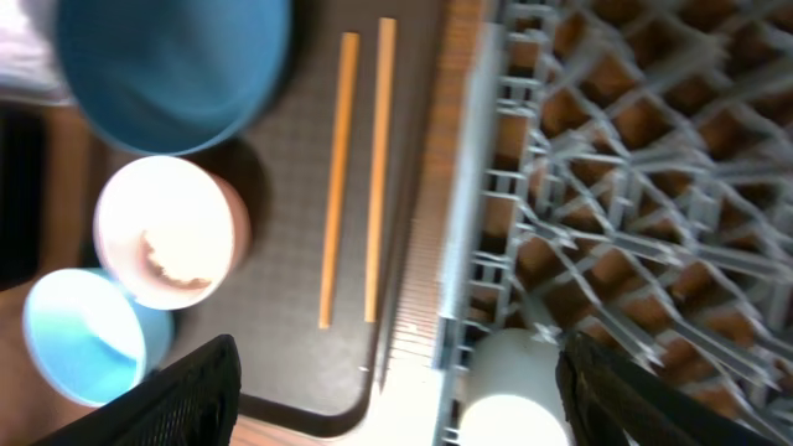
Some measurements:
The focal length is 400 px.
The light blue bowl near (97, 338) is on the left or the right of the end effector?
left

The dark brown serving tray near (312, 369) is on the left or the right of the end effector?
left

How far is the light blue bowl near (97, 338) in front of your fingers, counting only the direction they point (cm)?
22.2

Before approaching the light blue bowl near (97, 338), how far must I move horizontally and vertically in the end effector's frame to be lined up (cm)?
28.0 left / 18.6 down

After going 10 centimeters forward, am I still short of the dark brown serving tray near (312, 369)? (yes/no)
Yes.

